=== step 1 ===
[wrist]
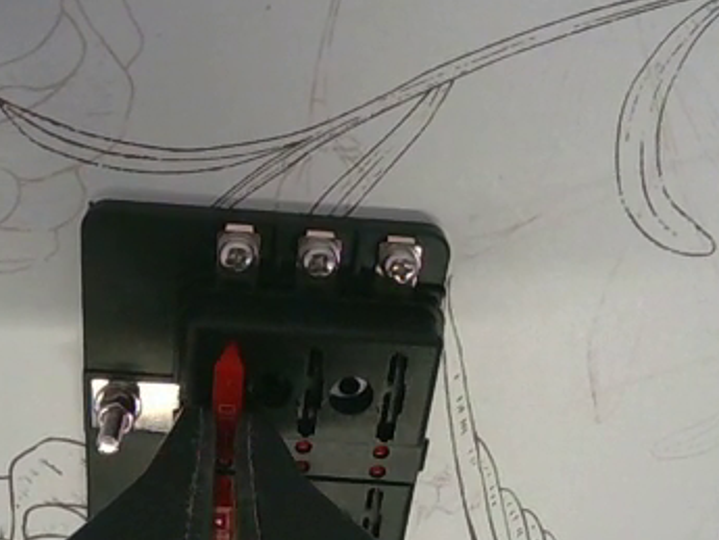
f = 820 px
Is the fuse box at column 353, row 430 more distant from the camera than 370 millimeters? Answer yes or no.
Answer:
No
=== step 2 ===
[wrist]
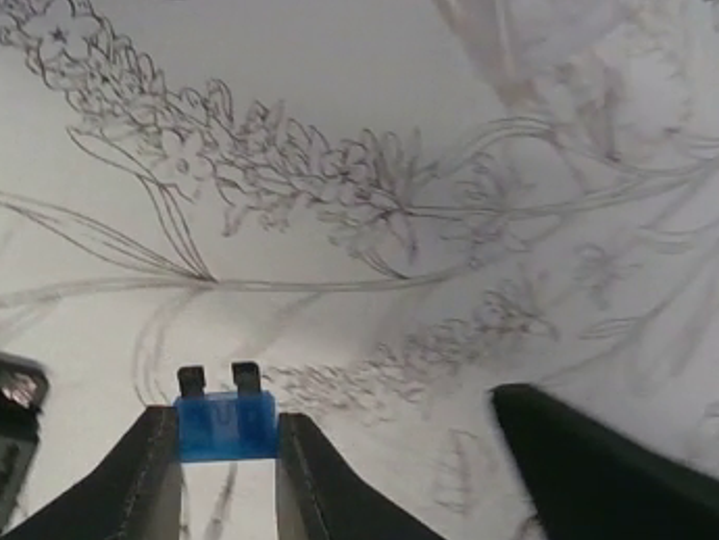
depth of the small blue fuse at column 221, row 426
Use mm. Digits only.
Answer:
147
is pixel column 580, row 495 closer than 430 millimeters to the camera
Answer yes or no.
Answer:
Yes
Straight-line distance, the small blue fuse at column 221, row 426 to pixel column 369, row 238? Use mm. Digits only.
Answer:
168
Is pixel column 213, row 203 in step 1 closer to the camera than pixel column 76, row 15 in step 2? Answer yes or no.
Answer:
Yes
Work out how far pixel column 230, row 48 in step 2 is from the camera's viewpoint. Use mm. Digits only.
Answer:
257
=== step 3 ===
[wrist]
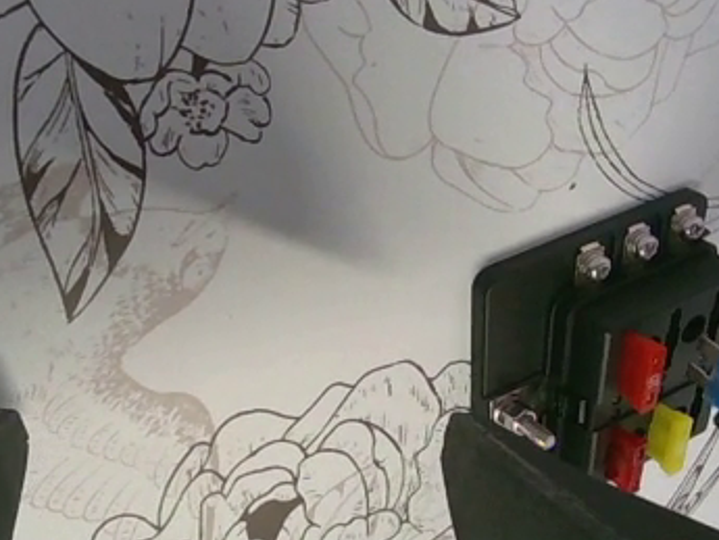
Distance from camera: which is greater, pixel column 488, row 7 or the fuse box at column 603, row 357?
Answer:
fuse box at column 603, row 357
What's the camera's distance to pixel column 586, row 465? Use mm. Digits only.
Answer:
217
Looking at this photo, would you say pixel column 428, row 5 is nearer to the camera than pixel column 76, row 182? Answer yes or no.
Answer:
No
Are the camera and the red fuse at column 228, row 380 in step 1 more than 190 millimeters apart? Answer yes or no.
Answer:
No
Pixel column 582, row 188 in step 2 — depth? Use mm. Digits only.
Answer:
364
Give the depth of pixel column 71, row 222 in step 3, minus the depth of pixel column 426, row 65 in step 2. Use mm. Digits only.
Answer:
-162
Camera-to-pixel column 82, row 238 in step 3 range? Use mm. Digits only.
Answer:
142
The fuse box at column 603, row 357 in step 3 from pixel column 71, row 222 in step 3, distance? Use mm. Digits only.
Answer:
131
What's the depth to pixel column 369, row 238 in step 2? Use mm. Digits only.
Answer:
308
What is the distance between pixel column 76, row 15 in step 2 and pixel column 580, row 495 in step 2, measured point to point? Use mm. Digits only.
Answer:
196
